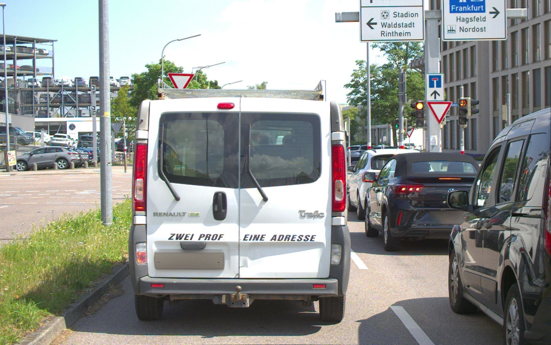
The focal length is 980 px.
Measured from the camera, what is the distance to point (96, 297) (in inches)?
371

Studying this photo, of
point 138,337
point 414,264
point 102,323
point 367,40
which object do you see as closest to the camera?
point 138,337

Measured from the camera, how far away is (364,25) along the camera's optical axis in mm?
31491

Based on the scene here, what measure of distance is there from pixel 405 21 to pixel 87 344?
25191 mm

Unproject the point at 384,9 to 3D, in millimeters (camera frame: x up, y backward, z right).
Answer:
(5052, -31460, 3554)

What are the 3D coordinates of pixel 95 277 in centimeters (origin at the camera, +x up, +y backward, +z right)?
(-114, -1046, -190)

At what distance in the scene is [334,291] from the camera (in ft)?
25.9

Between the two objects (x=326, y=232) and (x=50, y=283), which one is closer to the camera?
(x=326, y=232)

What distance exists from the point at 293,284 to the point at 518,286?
6.20 feet

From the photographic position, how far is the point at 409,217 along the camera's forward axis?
47.6 ft

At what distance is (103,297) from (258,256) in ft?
7.78

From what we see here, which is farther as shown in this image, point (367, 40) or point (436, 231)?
point (367, 40)

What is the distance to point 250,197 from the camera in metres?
8.01

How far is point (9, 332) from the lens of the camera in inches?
287

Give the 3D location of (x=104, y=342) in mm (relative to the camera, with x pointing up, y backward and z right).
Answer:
(-1369, -7808, -1343)

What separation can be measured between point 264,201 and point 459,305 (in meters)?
2.46

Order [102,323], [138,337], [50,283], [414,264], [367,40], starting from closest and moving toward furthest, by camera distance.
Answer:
[138,337]
[102,323]
[50,283]
[414,264]
[367,40]

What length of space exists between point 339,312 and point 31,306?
2592 millimetres

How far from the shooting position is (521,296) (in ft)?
21.7

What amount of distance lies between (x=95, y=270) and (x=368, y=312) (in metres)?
3.29

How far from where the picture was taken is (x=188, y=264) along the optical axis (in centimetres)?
807

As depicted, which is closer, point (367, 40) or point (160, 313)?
point (160, 313)

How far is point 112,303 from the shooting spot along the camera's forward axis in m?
9.80
